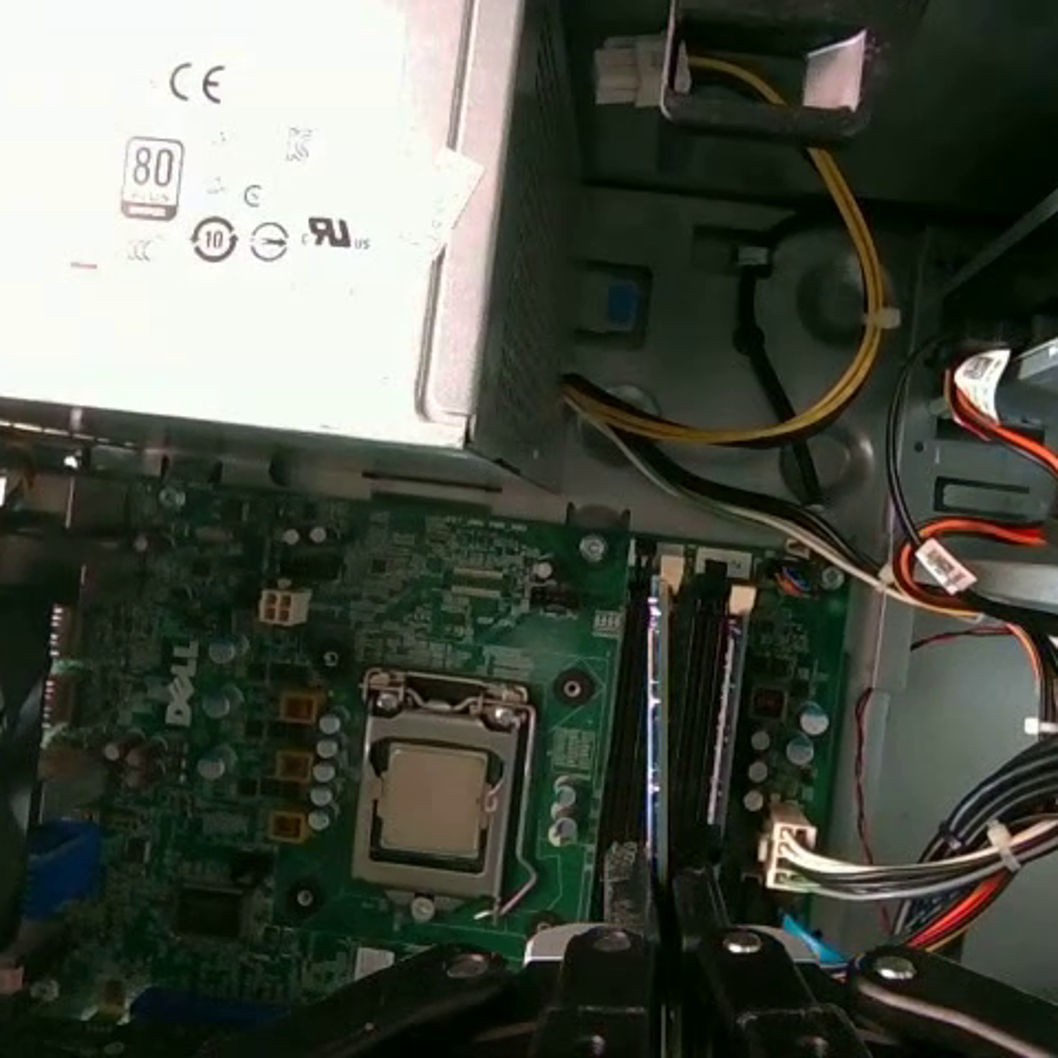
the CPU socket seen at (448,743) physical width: 4.9 centimetres
